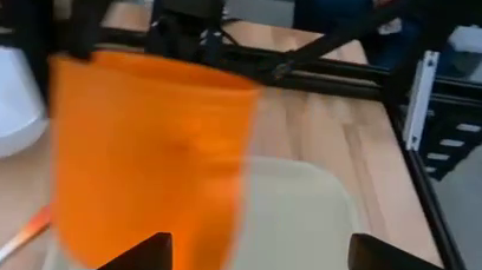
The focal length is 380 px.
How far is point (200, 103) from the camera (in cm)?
13.2
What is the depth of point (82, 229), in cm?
15.4
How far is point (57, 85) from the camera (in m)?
0.14
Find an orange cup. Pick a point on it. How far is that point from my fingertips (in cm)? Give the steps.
Where the fingertips would meet: at (258, 249), depth ~ 11.0 cm
Orange cup: at (152, 113), depth ~ 13.1 cm
Ahead = object depth - fingertip depth = 13.1 - 11.0 = 2.1 cm
Right of the fingertips ~ -3.4 cm
Down from the fingertips ~ -4.3 cm
Straight-line distance = sqrt(ahead**2 + right**2 + down**2) = sqrt(2.1**2 + (-3.4)**2 + (-4.3)**2) = 5.9 cm
